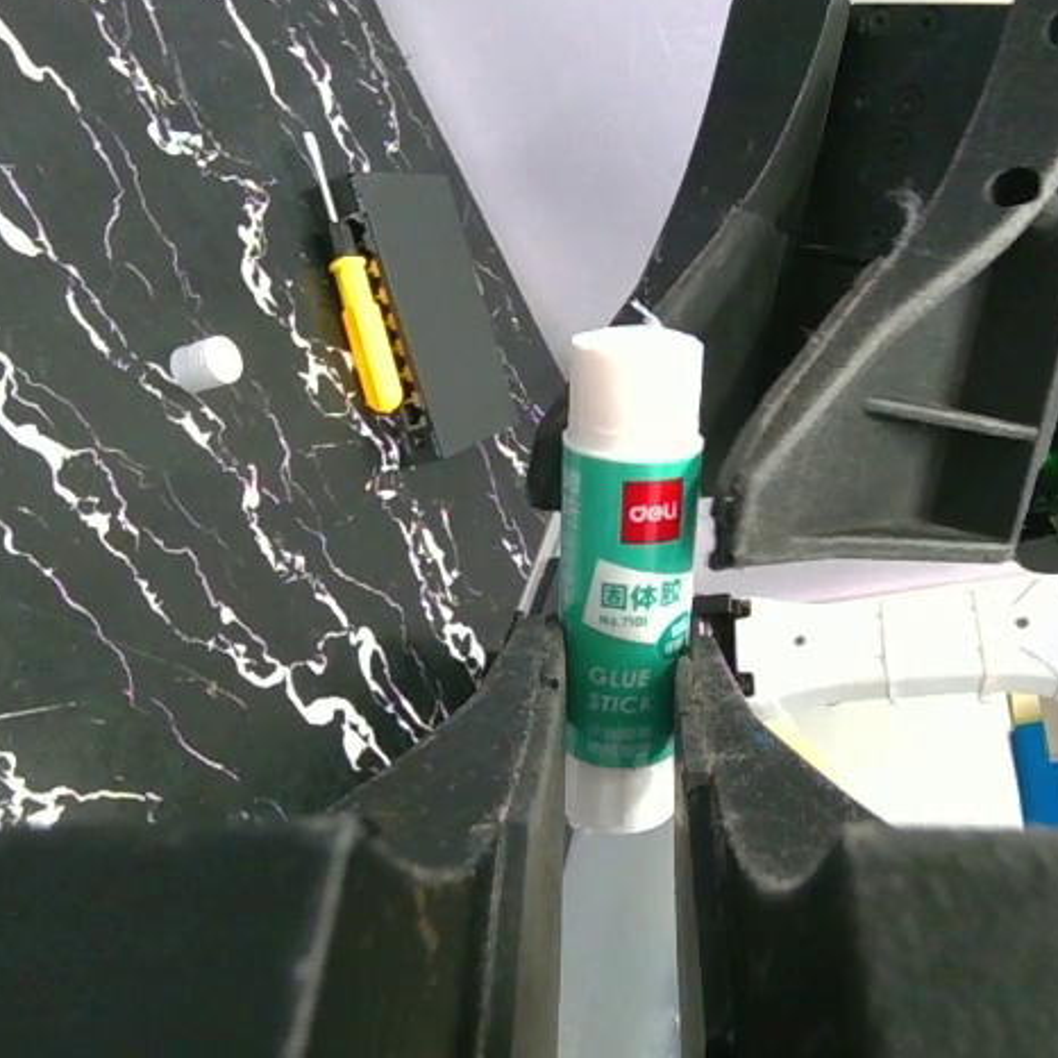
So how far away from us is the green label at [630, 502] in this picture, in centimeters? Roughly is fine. About 13 centimeters.
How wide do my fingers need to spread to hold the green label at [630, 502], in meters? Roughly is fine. About 0.02 meters.
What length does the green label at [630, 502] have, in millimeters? About 43 millimeters.
